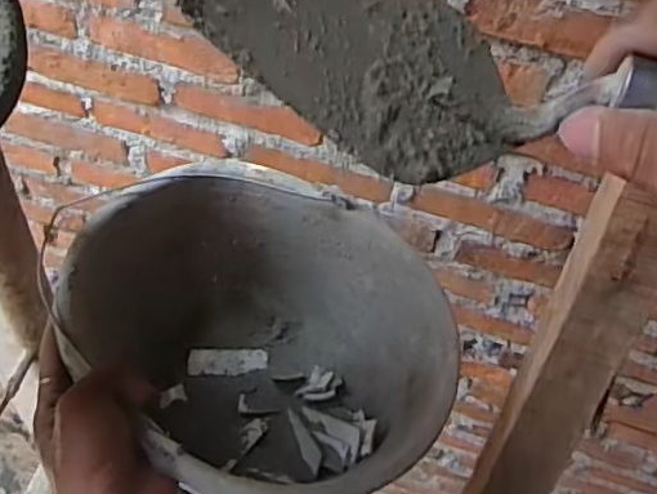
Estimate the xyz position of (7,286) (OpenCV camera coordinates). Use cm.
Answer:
(-23.4, 2.9, 52.3)

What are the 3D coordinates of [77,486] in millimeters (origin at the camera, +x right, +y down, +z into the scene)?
(-130, 124, 377)

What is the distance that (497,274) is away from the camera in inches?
40.43

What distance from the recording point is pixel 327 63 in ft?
0.81

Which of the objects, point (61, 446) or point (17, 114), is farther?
point (17, 114)

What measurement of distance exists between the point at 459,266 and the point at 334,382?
511 mm

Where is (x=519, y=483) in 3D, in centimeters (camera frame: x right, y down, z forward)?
(13.1, 16.3, 52.8)

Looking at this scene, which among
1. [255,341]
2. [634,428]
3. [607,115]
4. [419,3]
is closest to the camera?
[607,115]

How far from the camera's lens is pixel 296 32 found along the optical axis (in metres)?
0.25

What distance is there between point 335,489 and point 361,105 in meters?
0.26

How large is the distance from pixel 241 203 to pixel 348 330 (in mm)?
133

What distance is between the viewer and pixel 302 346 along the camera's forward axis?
2.046 feet

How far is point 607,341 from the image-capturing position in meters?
0.45

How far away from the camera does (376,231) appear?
0.52 m

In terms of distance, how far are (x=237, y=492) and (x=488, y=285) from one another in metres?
0.70

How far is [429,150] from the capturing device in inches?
9.57

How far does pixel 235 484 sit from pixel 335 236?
0.668 feet

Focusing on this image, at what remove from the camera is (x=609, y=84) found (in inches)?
9.12

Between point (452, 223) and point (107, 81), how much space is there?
1.581ft

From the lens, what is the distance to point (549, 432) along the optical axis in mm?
499

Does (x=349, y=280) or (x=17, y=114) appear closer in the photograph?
(x=349, y=280)

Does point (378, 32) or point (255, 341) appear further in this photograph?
point (255, 341)

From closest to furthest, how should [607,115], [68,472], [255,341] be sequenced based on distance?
[607,115] → [68,472] → [255,341]
